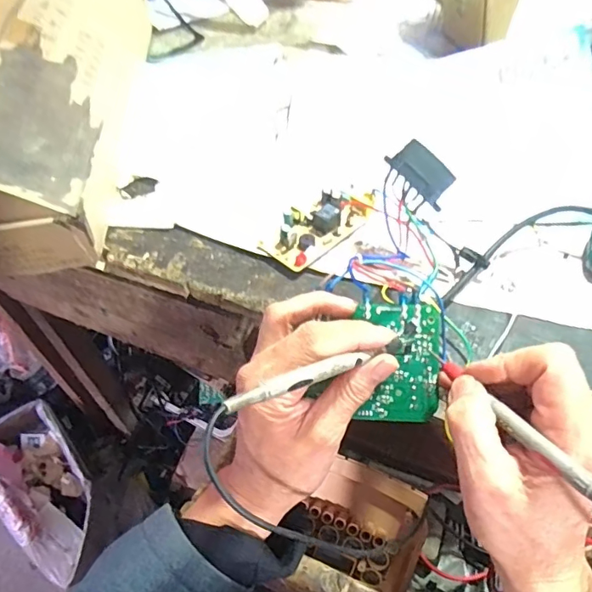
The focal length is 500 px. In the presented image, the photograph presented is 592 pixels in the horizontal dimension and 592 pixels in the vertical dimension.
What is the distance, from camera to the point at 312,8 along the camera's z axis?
2.246 feet

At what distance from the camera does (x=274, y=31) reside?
646mm

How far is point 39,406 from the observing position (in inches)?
40.31

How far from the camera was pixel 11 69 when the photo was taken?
42.7 cm

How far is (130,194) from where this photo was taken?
1.555 feet

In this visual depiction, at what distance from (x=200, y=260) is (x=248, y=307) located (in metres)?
0.064

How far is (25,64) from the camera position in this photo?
437 millimetres

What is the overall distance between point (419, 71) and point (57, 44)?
0.358 metres

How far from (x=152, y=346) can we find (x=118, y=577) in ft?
1.045

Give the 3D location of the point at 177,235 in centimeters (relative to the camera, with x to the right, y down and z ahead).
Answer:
(-10.2, -5.0, 43.2)

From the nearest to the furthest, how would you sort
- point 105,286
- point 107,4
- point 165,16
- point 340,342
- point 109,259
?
point 340,342, point 109,259, point 105,286, point 107,4, point 165,16

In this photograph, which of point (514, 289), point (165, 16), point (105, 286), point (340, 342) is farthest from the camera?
point (165, 16)

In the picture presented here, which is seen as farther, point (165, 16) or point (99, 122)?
point (165, 16)

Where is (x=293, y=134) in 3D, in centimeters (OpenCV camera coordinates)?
(-0.3, -16.1, 51.6)

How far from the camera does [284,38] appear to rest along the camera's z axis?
63.4 centimetres

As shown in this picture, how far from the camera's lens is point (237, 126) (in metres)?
0.523

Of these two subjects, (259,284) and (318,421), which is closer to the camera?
(318,421)

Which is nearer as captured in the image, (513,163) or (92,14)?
(513,163)

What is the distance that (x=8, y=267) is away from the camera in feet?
1.332

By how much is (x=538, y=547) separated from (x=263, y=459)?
0.153m

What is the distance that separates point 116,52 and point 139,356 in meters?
0.623

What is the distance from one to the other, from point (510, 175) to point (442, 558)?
1.099 ft

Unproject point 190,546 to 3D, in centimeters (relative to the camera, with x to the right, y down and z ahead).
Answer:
(-6.5, 15.6, 29.6)
